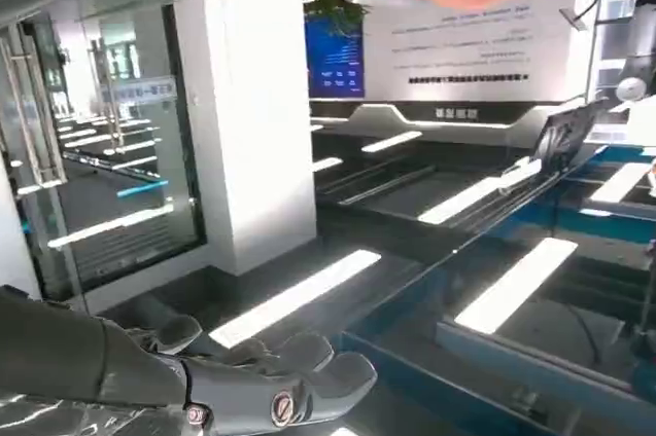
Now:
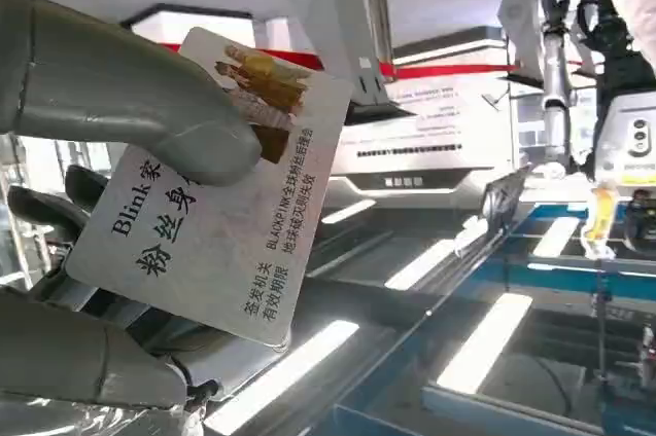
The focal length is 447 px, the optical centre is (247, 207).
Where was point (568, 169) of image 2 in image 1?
[651, 86]
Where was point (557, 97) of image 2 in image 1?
out of view
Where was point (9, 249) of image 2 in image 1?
[25, 149]
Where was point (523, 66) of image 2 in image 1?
out of view
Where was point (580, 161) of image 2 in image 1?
out of view
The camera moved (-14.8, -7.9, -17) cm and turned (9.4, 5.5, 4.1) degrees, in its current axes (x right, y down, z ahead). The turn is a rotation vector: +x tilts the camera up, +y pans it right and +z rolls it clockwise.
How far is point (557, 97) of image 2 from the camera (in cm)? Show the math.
Same point in image 1: out of view, so can't triangulate
Depth ≈ 173.7 cm
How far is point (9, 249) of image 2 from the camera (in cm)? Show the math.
Same point in image 1: (25, 149)
Lens distortion: small
With the camera's turn undone = (25, 149) rotated by (-9.4, -5.5, -4.1) degrees = (-31, 240)
Parallax in x = -31 - 9 = -40 px
Pixels from centre = -31 - 247 = -278 px
Depth = (focal length · move right - pixels from centre · move ahead) / parallax = (447 · (-14.8) - (-278) · (-17)) / (-40) = (-6615.6 - 4726) / (-40) = -11341.6 / (-40) = 283.5 cm
